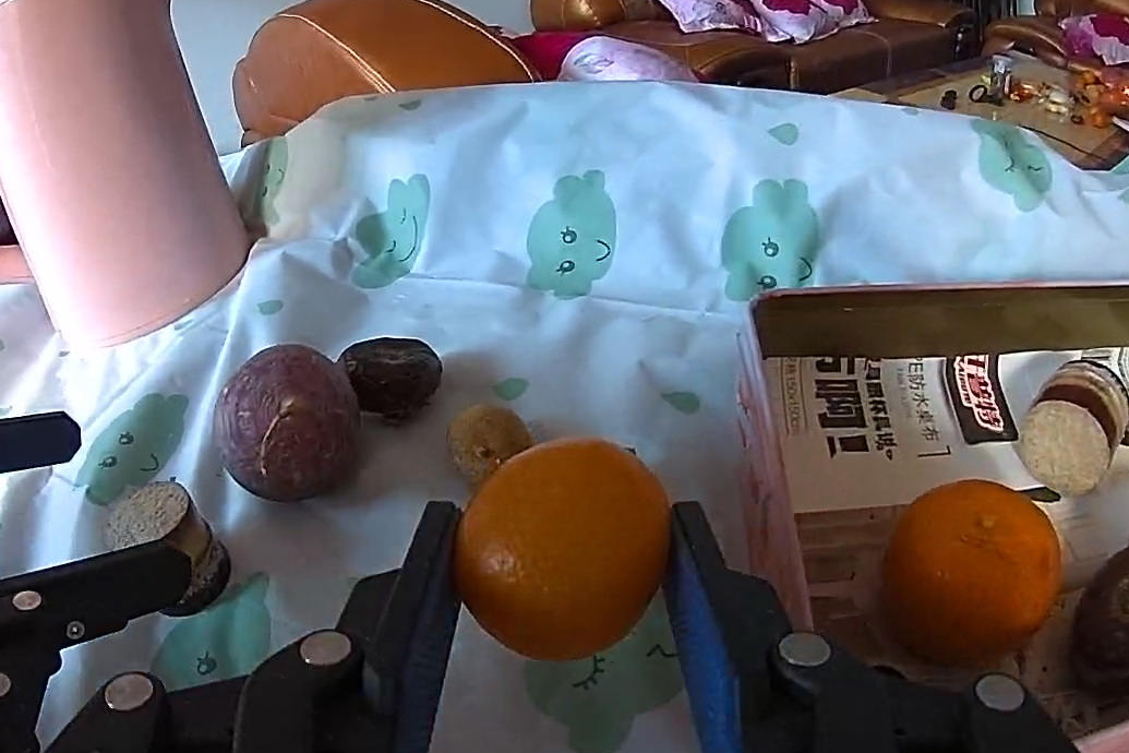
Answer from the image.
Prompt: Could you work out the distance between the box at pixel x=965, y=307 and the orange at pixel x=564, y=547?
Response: 0.169 metres

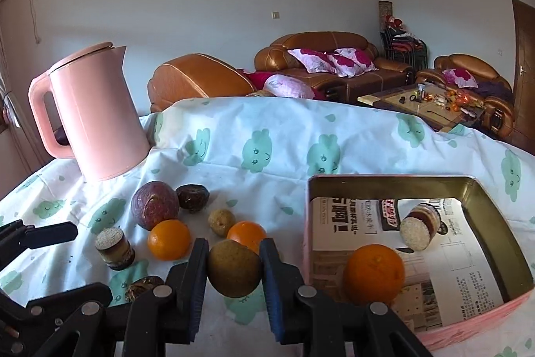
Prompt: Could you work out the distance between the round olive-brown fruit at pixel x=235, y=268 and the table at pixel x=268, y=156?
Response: 0.232 metres

